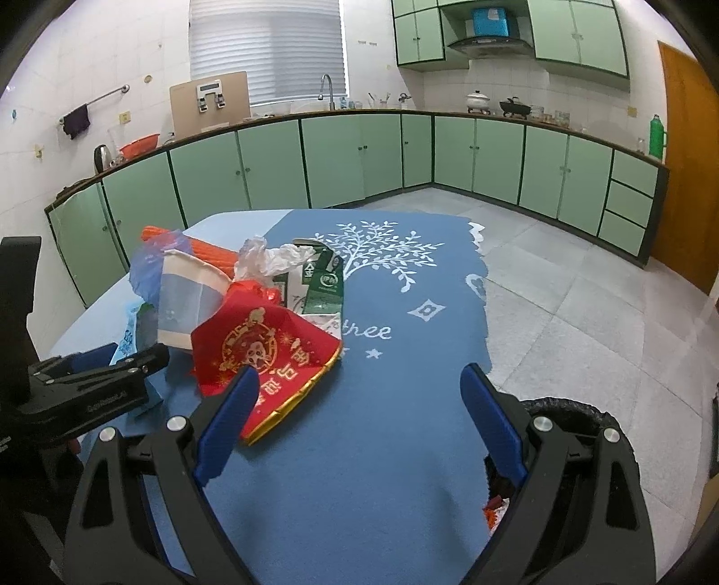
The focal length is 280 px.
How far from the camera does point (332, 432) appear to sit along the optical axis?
0.155 meters

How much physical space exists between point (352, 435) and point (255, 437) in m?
0.059

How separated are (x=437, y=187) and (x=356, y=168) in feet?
3.136

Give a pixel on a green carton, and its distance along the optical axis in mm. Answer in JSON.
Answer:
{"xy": [324, 283], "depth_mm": 256}

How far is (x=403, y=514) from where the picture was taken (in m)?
0.109

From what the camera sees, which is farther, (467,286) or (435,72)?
(435,72)

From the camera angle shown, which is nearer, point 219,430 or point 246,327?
point 219,430

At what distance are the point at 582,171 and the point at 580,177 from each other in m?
0.047

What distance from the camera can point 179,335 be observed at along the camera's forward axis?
6.80 inches

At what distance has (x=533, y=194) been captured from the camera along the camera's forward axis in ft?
5.617

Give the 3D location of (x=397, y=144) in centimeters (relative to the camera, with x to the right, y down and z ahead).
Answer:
(29.8, -124.3, 202.7)

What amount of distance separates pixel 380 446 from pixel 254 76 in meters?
2.417

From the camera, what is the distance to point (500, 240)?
1.484 meters

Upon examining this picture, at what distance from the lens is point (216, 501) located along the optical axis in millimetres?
111

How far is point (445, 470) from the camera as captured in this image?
0.128 metres

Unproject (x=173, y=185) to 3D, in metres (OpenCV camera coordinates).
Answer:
(-1.067, -0.619, 1.209)

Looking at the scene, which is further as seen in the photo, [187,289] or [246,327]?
[187,289]

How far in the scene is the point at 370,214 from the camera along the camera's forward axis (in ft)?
1.508
